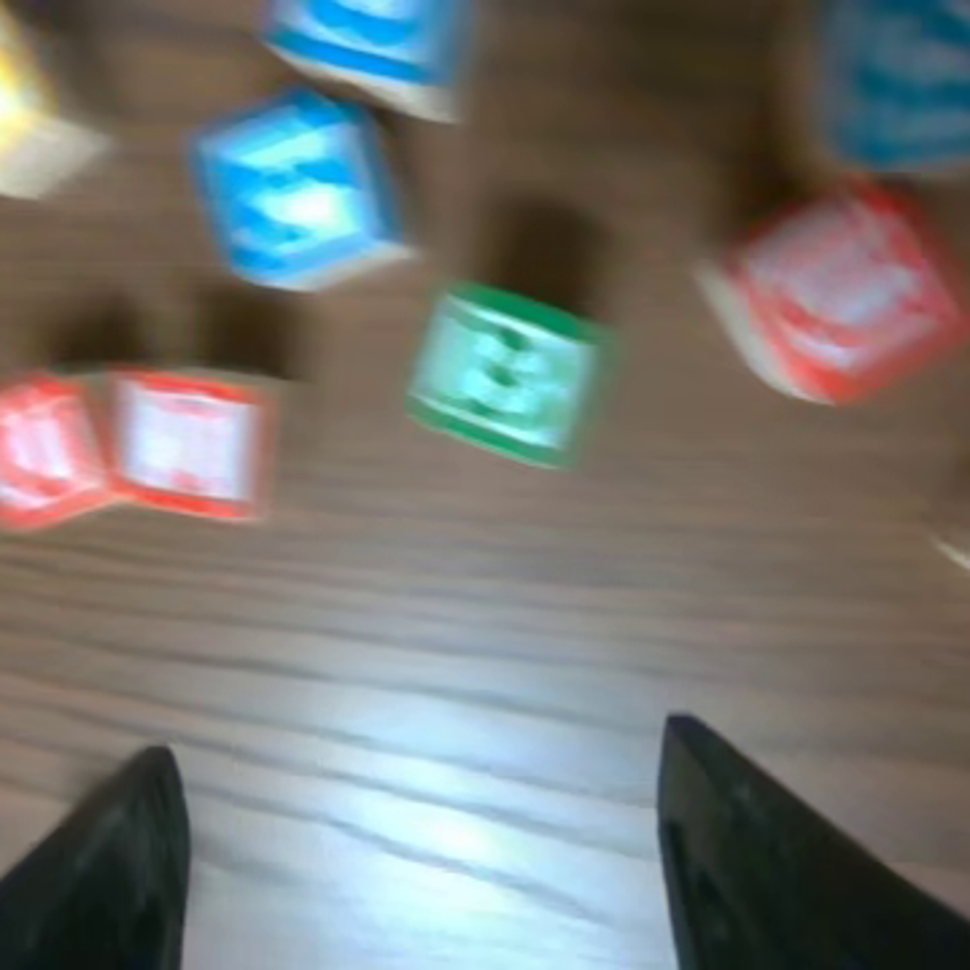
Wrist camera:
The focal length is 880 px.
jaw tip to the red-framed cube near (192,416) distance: 11.5 centimeters.
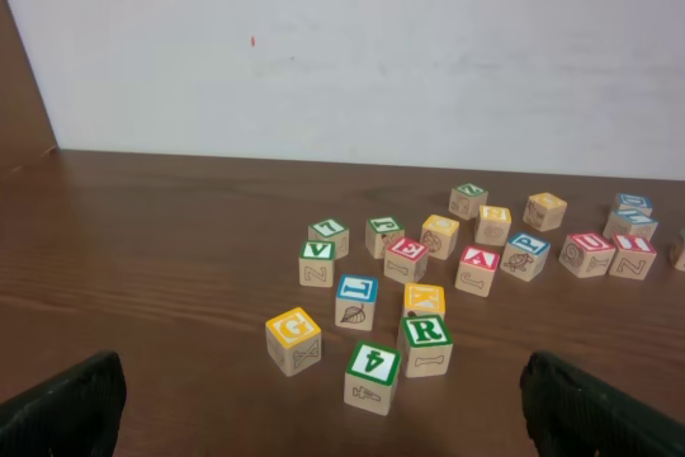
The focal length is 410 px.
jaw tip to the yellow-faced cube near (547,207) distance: 42.4 centimeters.
